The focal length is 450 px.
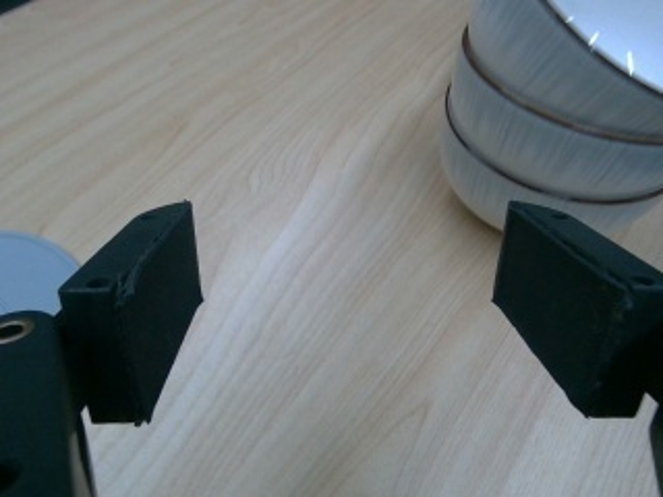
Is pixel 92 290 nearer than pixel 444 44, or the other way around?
pixel 92 290

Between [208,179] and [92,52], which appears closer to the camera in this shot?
[208,179]

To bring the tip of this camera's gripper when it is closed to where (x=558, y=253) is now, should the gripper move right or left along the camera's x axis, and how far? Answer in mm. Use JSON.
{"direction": "right", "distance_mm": 41}

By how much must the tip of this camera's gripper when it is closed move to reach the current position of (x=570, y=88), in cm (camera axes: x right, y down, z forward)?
(8.1, -5.2, 5.0)

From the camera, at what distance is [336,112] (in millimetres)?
319

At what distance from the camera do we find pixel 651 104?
150 mm

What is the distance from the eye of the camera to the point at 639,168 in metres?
0.169

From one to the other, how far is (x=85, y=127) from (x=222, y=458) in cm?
24.7

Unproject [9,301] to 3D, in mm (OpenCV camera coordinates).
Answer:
(-168, 28, 230)

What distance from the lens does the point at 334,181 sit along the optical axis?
28.1 centimetres

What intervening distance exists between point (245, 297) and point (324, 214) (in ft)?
0.225

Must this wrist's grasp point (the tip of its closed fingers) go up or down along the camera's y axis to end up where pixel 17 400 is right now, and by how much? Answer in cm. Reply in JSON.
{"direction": "down", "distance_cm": 2.4}

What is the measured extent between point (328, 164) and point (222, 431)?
0.170m

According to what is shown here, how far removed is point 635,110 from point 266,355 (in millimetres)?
178

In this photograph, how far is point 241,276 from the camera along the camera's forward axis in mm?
241

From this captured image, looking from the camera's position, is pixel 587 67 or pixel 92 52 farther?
pixel 92 52

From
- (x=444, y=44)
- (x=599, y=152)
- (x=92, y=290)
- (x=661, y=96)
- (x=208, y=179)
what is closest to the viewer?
(x=92, y=290)

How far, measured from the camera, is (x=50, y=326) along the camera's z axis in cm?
7.0

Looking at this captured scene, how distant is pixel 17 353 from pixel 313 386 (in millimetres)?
156

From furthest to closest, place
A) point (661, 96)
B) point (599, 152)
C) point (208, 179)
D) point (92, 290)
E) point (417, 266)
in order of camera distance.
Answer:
point (208, 179) → point (417, 266) → point (599, 152) → point (661, 96) → point (92, 290)

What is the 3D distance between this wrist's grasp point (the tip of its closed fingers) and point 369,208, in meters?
0.164

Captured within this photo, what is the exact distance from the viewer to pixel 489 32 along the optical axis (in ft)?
0.576

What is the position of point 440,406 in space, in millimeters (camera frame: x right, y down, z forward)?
(49, 72, 203)

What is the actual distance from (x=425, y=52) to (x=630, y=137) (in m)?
0.235

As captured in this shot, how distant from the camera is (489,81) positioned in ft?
0.603

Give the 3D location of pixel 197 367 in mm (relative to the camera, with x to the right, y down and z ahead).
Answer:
(-64, 57, 212)

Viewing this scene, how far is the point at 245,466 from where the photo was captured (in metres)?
0.188
